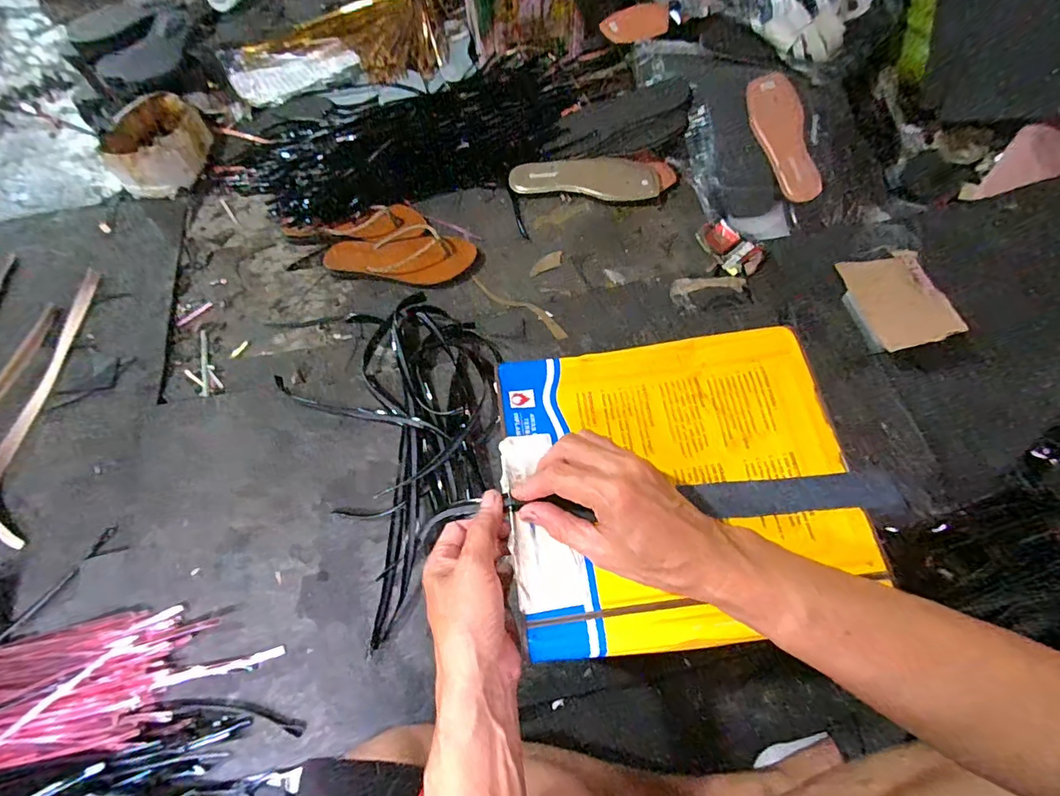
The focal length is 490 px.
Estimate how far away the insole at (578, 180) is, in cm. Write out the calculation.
Edge pixels: (508, 181), (662, 181)
Real size ≈ 27.8 cm
Size in the image = 662 − 508 = 154 px
Depth = focal length × real size / size in the image = 490 × 27.8 / 154 = 88.5 cm
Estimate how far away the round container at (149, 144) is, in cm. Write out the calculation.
Edge pixels: (119, 182), (198, 110)
Real size ≈ 19.6 cm
Size in the image = √((198 − 119)² + (182 − 110)²) = 107 px
Depth = focal length × real size / size in the image = 490 × 19.6 / 107 = 89.8 cm
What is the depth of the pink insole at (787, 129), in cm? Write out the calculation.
Edge pixels: (763, 75), (805, 202)
Real size ≈ 22.6 cm
Size in the image = √((805 − 763)² + (202 − 75)²) = 134 px
Depth = focal length × real size / size in the image = 490 × 22.6 / 134 = 82.6 cm
